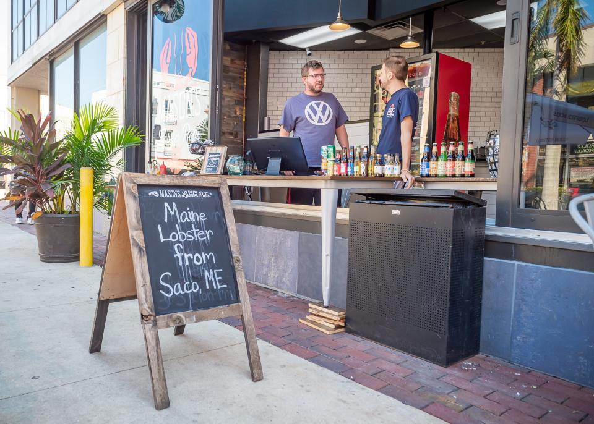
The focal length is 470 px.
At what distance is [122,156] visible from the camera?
7.11m

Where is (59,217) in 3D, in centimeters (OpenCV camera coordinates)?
(-254, 6, 508)

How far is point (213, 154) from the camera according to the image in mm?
4395

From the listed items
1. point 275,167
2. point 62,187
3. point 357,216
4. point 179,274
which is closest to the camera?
point 179,274

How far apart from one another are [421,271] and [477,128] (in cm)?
703

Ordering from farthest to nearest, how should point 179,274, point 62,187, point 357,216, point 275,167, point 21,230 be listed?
point 21,230 > point 62,187 > point 275,167 > point 357,216 > point 179,274

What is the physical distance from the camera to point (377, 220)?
9.23 feet

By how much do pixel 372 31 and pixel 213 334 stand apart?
6657 mm

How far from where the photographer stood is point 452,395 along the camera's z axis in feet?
7.13

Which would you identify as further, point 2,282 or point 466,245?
point 2,282

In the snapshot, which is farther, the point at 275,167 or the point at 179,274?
the point at 275,167

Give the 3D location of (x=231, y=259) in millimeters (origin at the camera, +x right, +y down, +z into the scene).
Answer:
(-337, 242, 2426)

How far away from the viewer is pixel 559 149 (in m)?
2.67

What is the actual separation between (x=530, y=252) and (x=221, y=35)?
3854 mm

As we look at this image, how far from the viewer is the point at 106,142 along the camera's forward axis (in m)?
5.45

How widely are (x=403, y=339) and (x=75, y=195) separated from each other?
4250mm

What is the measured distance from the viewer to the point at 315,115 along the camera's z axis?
13.9ft

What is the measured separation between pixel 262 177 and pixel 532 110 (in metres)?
1.88

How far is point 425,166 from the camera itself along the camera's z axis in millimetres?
3664

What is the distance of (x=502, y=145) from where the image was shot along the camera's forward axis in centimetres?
284

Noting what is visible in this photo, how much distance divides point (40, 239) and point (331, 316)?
363 cm

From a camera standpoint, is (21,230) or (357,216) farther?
(21,230)

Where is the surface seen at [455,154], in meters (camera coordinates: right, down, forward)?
(1.18, -0.43, 3.53)
